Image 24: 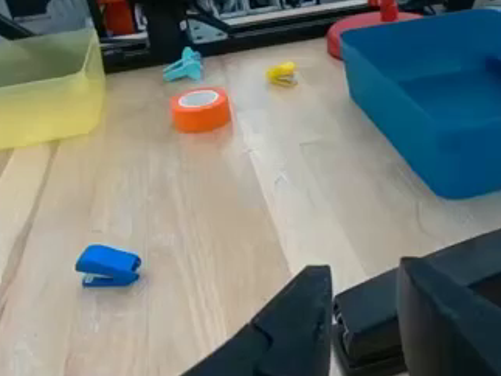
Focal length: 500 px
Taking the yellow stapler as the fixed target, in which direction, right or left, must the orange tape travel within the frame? right
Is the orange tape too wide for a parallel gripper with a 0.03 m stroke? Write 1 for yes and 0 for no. 1
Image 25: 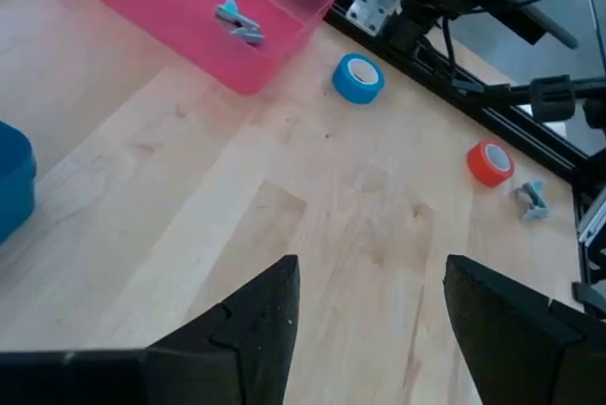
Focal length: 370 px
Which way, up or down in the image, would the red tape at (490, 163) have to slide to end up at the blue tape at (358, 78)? up
